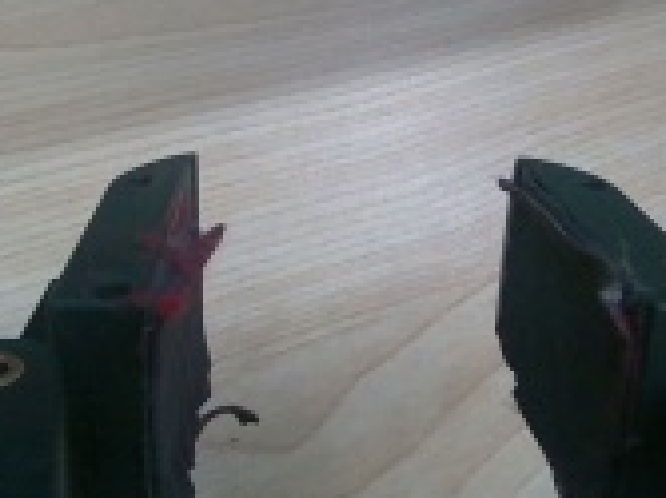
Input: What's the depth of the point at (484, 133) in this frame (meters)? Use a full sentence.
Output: In camera coordinates, the point at (484, 133) has a depth of 0.191 m.
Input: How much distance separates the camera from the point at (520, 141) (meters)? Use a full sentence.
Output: The z-distance from the camera to the point at (520, 141) is 0.191 m.
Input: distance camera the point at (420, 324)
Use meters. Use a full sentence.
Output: Seen from the camera, the point at (420, 324) lies at a depth of 0.157 m.
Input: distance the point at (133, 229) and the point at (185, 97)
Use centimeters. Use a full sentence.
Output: The point at (185, 97) lies at a distance from the point at (133, 229) of about 10.3 cm.
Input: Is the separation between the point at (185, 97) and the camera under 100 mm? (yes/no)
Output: no
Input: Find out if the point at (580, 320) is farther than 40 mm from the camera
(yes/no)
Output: yes
